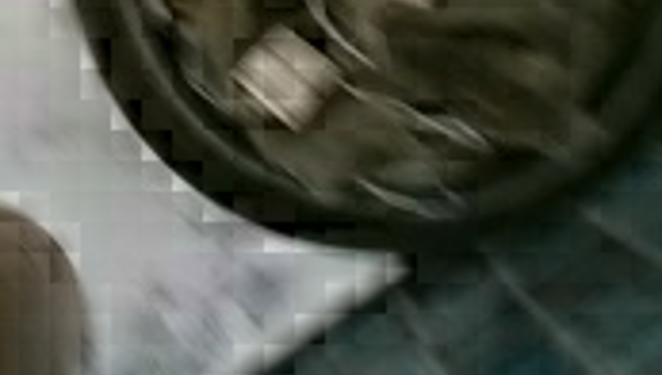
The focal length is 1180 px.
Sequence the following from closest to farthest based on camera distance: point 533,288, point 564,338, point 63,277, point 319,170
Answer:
1. point 319,170
2. point 564,338
3. point 533,288
4. point 63,277

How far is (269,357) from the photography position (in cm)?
43.3

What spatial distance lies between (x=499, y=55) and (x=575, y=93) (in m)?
0.019

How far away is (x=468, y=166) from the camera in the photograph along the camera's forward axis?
0.270m

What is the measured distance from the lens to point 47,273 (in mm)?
390

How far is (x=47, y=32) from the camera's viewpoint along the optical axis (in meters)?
0.410

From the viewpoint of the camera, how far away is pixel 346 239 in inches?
11.17

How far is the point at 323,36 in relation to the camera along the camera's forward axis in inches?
10.41

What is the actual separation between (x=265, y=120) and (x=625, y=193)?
0.170 meters

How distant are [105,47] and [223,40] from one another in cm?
3.4

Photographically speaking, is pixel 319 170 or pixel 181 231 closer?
pixel 319 170

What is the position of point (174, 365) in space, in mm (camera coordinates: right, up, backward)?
(-57, -64, -430)

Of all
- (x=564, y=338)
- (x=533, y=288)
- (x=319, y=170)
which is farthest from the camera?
(x=533, y=288)

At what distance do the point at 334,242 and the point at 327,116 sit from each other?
0.036 metres

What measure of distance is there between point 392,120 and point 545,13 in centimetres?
4.5

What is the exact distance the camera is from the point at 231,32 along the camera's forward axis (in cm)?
26.5

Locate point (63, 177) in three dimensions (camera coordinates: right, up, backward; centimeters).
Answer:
(-9.6, 0.3, -41.8)

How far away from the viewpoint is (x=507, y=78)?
27.1 centimetres

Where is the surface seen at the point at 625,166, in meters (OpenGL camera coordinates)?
(0.069, 0.005, -0.289)

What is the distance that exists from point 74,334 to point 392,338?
0.108 metres

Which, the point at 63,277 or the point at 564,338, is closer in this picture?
the point at 564,338

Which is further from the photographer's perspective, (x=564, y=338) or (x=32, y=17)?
(x=32, y=17)

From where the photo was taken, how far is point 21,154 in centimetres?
41.6
